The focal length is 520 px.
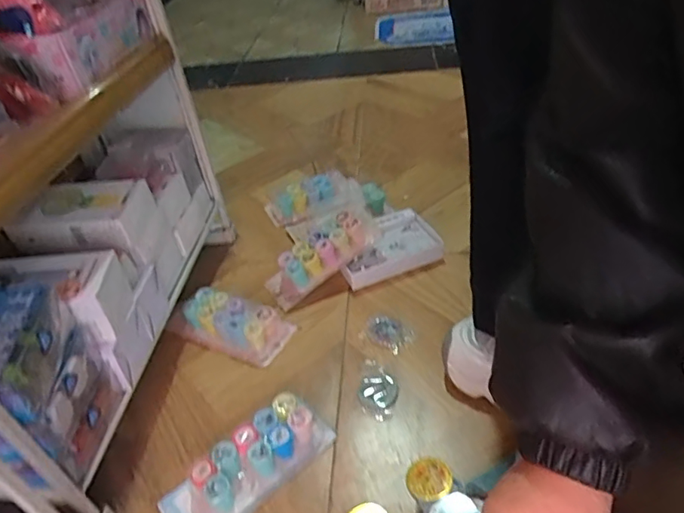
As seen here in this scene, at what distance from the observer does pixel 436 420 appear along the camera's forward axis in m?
0.57

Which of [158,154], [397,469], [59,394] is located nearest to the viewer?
[59,394]

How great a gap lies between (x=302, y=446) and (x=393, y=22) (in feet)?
4.87

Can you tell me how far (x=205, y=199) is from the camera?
80.2 cm

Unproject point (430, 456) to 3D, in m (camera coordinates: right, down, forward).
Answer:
(0.092, 0.209, 0.541)

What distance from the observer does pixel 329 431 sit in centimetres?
57.0

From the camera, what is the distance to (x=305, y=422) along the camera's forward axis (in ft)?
1.79

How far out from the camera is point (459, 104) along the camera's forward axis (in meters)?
1.19

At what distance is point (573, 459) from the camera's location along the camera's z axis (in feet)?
0.99

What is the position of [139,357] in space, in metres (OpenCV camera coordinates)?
(-0.232, 0.116, 0.596)

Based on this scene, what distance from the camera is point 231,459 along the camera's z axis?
0.53 metres

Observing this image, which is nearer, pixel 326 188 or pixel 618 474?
pixel 618 474

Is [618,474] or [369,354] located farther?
[369,354]

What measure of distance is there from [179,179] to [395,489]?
495 millimetres

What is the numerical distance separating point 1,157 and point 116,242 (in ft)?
0.60

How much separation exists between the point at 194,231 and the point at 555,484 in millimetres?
577

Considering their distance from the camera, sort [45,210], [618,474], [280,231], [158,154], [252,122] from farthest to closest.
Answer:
1. [252,122]
2. [280,231]
3. [158,154]
4. [45,210]
5. [618,474]

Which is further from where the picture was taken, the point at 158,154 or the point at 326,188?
the point at 326,188

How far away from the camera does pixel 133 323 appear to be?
0.56 metres

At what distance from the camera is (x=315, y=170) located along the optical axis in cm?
102.8

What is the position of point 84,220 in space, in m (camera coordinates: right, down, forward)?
(-0.286, -0.040, 0.579)

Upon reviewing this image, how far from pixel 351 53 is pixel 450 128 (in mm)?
584

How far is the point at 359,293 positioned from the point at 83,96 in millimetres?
415
